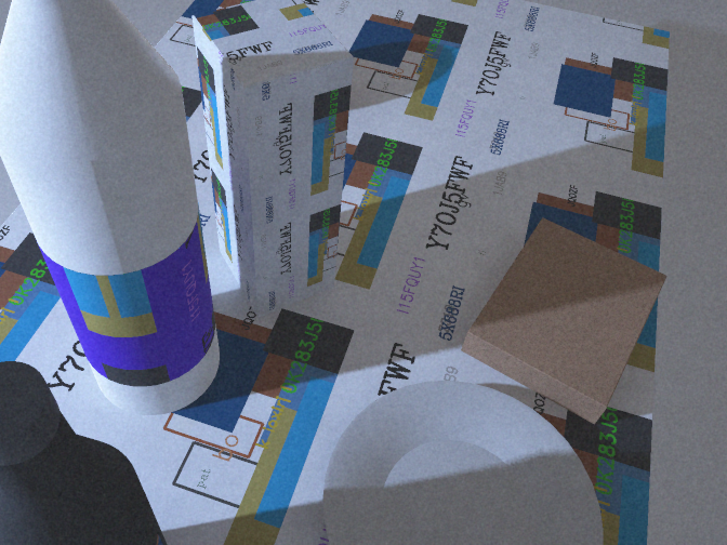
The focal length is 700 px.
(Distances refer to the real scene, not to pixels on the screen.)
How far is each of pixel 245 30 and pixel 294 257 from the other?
164 mm

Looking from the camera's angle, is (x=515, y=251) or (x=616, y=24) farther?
(x=616, y=24)

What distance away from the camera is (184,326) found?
1.361 feet

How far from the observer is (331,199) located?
47.0 cm

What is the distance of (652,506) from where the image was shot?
3.958ft

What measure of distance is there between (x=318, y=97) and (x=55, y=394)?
0.898 feet

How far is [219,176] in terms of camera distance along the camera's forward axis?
18.90 inches

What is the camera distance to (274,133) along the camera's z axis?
399 mm

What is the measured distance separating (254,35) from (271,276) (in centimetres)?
17.2

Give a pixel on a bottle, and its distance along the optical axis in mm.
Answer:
[49,466], 241 mm

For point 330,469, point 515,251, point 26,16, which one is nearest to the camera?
point 26,16

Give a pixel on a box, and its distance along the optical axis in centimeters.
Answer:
(566, 319), 52.2 centimeters

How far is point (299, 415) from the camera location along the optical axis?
1.583 ft

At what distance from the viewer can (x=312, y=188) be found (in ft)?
1.481

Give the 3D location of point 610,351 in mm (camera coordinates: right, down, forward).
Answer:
(175, 56, 507)

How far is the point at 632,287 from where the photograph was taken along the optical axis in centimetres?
54.6

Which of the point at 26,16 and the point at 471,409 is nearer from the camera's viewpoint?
the point at 26,16

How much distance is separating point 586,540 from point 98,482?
0.297 m

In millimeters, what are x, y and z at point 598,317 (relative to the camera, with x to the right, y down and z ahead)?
(173, 33, 525)
